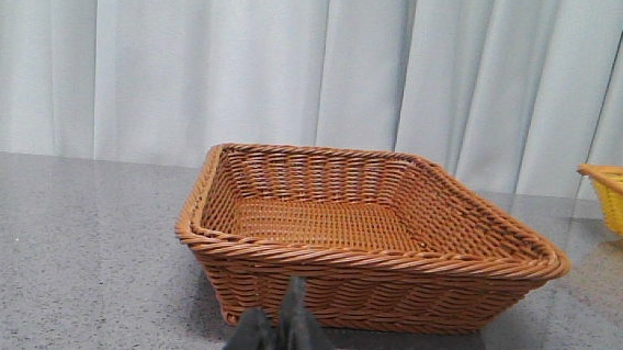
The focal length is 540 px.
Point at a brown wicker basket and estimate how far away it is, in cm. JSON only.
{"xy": [367, 267], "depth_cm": 30.0}
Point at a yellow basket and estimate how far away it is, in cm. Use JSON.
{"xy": [612, 180], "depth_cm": 57.0}
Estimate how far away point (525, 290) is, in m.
0.32
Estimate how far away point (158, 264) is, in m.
0.43
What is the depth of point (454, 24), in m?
0.72
